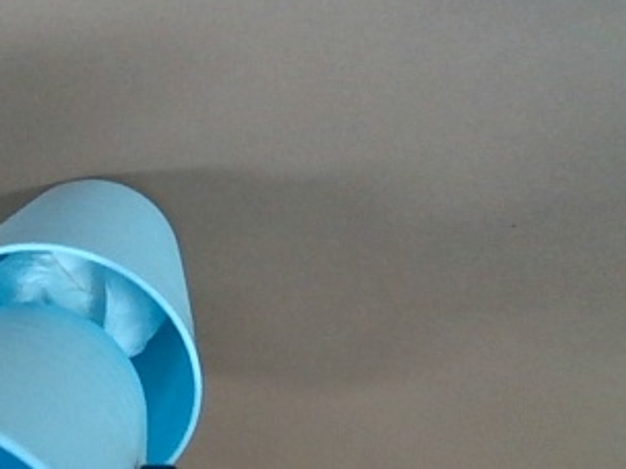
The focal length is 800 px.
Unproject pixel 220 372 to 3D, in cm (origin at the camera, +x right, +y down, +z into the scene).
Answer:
(-3.4, 5.0, 29.1)

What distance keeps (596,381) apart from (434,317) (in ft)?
0.210

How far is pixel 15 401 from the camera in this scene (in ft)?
0.398

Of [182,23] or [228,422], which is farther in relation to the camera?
[228,422]

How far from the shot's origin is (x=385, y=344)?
292mm

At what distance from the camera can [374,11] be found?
24.9 cm

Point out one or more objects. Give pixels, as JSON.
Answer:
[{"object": "grey-blue cup", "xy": [120, 282]}]

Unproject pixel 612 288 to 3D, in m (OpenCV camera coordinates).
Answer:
(0.100, 0.018, 0.290)

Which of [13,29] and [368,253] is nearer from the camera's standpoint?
[13,29]

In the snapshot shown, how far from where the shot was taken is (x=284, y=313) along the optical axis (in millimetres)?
284

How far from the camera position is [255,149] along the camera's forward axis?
26.1 centimetres

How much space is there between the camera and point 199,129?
257mm

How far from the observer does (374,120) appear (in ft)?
0.857

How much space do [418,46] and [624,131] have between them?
7.2 centimetres

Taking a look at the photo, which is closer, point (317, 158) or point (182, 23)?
point (182, 23)

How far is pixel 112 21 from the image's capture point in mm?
241

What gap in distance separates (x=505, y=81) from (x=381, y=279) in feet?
0.251

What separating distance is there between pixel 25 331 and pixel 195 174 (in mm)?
118
